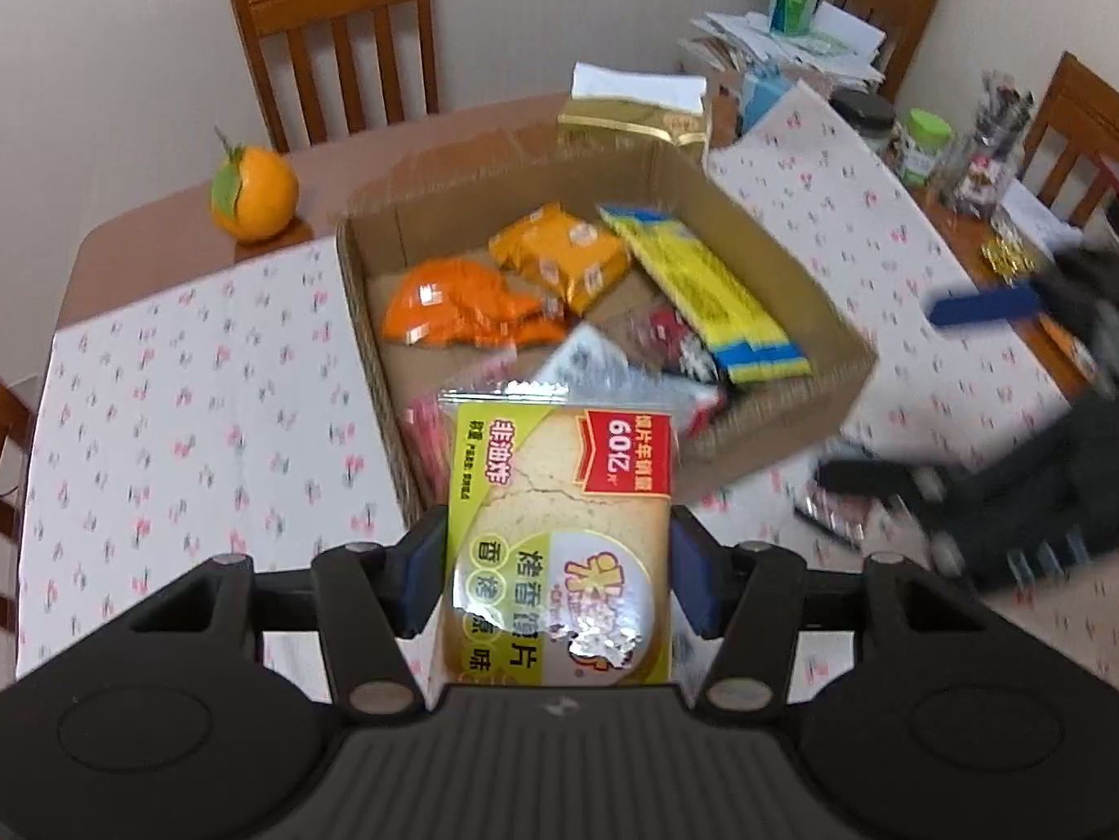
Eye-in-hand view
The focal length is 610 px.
direction to move the orange at column 251, row 192 to reach the cardboard box at column 447, row 217, left or right: right
In this picture, the orange at column 251, row 192 is positioned, with respect to the yellow snack pack at column 556, row 251, to the left.
